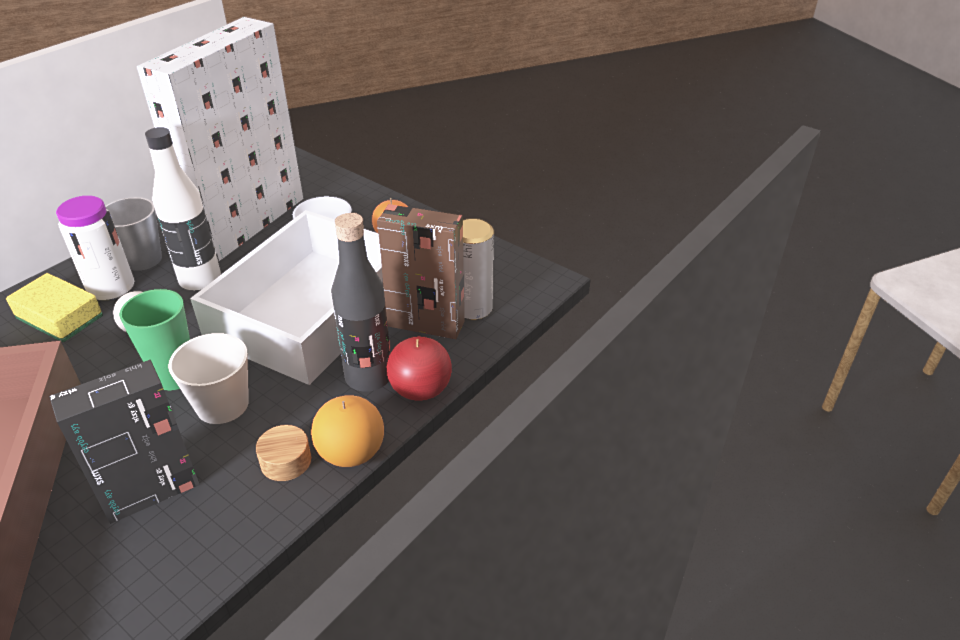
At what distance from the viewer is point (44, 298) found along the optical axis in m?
1.05

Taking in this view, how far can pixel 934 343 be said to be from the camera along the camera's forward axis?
2441mm

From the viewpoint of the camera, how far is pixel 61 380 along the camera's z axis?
91.6cm

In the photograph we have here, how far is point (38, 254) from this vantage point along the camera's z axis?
1.30m

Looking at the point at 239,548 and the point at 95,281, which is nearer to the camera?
the point at 239,548

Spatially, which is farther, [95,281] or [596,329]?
[95,281]

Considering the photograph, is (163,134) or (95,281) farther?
(95,281)

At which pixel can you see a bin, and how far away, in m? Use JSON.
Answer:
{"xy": [283, 298], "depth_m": 1.101}

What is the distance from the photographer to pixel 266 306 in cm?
108.7

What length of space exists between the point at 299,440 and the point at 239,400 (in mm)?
104

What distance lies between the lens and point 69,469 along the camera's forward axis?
0.88 m

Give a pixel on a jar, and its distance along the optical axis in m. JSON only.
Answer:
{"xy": [95, 247], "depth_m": 1.041}

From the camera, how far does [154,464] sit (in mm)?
808

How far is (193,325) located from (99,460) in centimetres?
32.2

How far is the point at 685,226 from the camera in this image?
293.5 centimetres

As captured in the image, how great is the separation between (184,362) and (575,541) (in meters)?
0.50

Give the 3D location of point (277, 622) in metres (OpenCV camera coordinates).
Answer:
(-0.450, 0.673, 1.744)

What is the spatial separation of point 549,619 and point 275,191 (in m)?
0.79

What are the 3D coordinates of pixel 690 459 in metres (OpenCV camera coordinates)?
(0.269, 0.178, 1.001)
